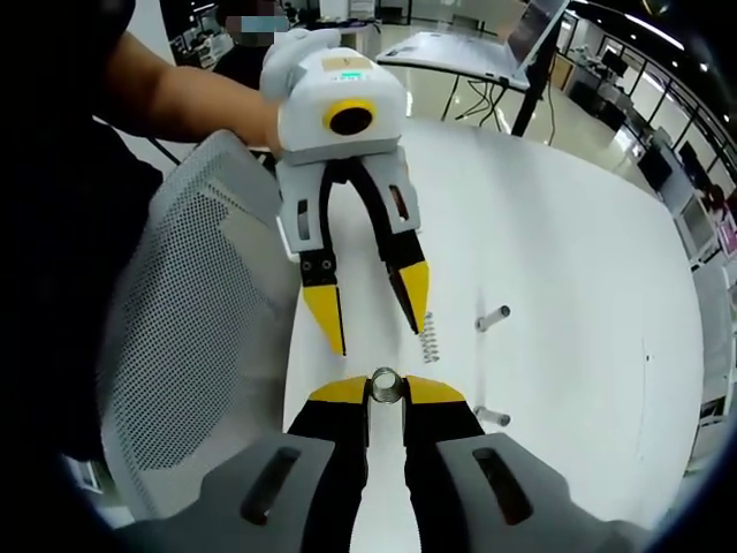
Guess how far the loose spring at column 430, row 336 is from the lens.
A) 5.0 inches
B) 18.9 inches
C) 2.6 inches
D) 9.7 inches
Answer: D
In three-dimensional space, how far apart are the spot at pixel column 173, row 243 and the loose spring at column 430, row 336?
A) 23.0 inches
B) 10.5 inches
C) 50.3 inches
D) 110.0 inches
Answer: B
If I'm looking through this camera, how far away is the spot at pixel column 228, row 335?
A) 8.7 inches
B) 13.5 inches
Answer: A
